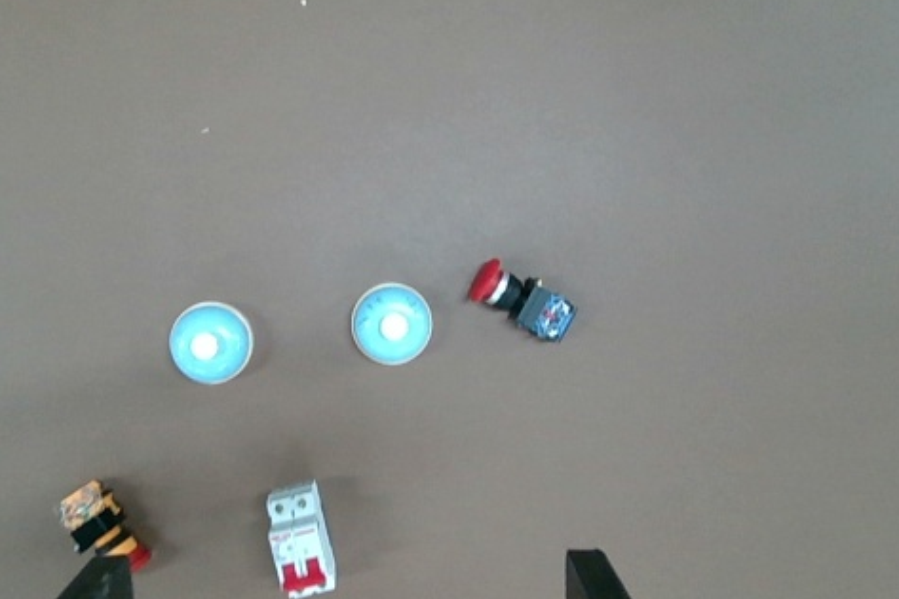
The longest measurement of the white breaker at <303, 552> is around 7.9 cm.
